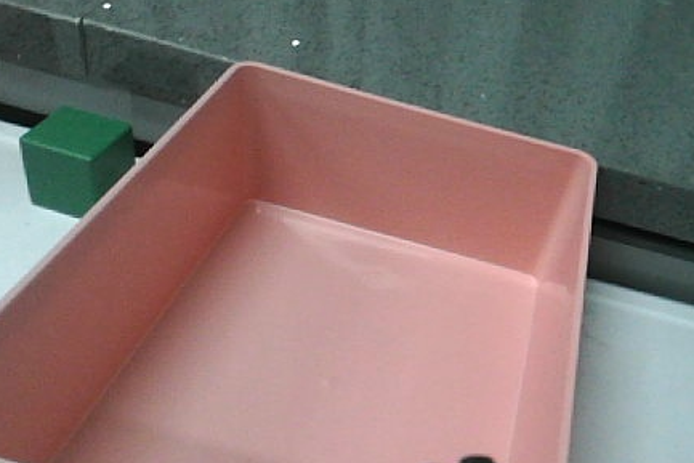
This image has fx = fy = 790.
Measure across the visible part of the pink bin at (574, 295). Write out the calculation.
Actual size ≈ 23.9 cm
Opposite edges: (11, 290), (569, 443)
Size in the image = √((569 - 11)² + (443 - 290)²) = 579 px
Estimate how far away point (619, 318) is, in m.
0.550
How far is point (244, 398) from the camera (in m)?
0.430
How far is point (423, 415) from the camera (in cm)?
44.6
